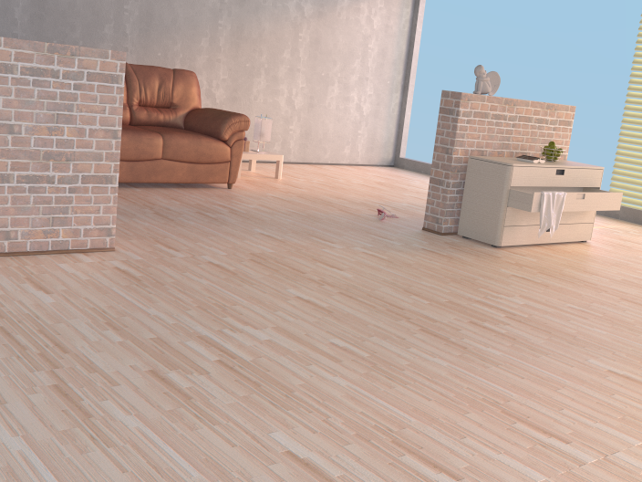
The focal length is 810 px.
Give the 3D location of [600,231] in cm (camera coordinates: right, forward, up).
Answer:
(248, 709, 9)

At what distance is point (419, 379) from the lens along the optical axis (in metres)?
3.00

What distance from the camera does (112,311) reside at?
11.2 feet

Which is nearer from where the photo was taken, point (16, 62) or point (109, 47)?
point (16, 62)

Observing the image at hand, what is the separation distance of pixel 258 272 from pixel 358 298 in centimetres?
61

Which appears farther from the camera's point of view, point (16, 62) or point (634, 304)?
point (634, 304)

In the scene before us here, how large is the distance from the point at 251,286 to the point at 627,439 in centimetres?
199

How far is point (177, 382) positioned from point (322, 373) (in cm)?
53

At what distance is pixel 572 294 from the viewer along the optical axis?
15.1 ft

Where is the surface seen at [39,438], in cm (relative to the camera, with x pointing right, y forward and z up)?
(-77, 225, -54)

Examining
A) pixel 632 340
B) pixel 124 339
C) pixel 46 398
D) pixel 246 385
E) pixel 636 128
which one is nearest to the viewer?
pixel 46 398

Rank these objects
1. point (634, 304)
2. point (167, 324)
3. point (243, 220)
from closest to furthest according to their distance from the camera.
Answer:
point (167, 324) < point (634, 304) < point (243, 220)

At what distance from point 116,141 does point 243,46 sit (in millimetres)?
4798

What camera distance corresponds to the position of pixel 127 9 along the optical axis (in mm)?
7939

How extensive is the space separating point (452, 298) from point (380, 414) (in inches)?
65.7

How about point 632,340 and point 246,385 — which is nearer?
point 246,385

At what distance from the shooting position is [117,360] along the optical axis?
2.87 meters

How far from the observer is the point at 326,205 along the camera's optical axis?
677 centimetres

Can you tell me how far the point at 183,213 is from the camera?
5736mm

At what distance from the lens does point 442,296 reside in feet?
13.9

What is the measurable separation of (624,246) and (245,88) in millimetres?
4461

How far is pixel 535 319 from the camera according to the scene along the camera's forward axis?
157 inches

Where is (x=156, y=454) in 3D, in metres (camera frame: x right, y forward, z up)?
(-0.45, 2.23, -0.58)
